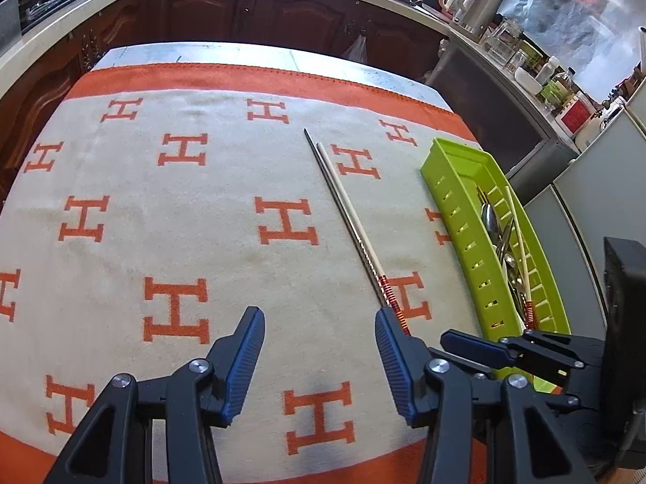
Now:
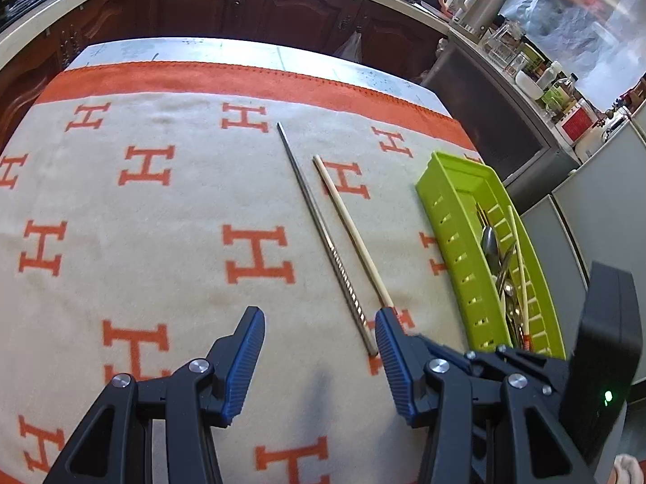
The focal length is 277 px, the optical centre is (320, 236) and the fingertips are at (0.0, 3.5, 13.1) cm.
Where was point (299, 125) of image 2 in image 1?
[315, 118]
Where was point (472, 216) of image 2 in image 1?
[472, 195]
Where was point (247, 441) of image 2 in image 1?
[276, 385]
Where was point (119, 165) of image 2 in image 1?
[157, 149]
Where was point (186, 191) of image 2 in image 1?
[220, 170]
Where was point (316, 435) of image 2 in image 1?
[340, 380]
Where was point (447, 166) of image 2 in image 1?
[447, 151]
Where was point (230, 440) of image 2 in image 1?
[258, 385]
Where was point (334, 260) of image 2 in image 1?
[351, 228]
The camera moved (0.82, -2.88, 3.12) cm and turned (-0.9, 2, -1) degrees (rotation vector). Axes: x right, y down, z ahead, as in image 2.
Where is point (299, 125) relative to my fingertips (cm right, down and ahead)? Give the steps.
In image 1: (315, 118)
Lens distortion: too large to triangulate
Depth ≈ 27.1 cm
Right of the camera ≈ -2.2 cm
Down from the camera ≈ -11.6 cm
Offset = (right, down, depth) - fingertips = (-2.2, -11.6, 27.1) - (0.0, 3.5, 13.1) = (-2.2, -15.1, 14.0) cm
Is that point where the fingertips would close? no
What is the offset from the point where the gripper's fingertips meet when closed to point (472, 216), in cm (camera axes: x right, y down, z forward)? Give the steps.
In image 1: (472, 195)
Lens distortion: too large to triangulate
Depth ≈ 30.1 cm
Right of the camera ≈ 18.4 cm
Down from the camera ≈ -2.4 cm
Offset = (right, down, depth) - fingertips = (18.4, -2.4, 30.1) - (0.0, 3.5, 13.1) = (18.4, -5.9, 17.0) cm
Is that point where the fingertips would close? no
